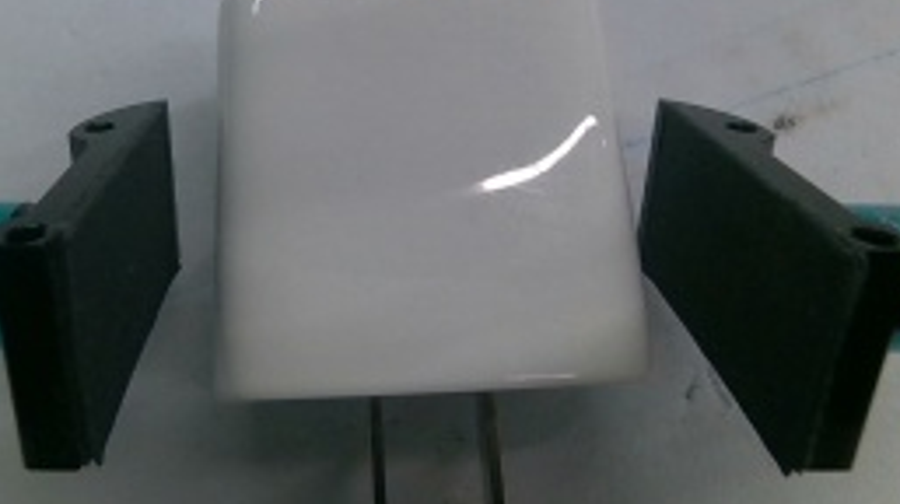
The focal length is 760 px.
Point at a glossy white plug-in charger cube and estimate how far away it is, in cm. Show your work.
Position in the image: (432, 274)
Edge pixels: (223, 194), (622, 174)
Span in the image = √((622 - 223)² + (194 - 174)²) = 400 px
Actual span ≈ 4.2 cm
Depth = focal length × actual span / span in the image = 760 × 4.2 / 400 = 8.0 cm
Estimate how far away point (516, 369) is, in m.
0.077
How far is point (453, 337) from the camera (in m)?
0.079
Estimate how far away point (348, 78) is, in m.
0.087
